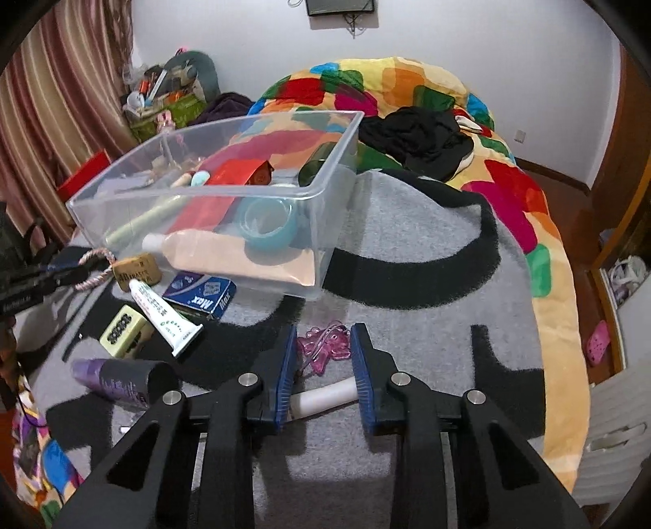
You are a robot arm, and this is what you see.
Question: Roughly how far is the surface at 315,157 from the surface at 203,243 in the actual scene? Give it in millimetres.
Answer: About 120 millimetres

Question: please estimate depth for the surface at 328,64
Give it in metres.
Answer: About 0.659 metres

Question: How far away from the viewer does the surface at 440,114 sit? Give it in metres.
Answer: About 0.567 metres

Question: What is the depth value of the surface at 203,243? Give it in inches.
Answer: About 5.2 inches

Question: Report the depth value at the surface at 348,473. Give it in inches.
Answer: About 3.2 inches

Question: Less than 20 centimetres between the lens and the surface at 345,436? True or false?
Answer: True

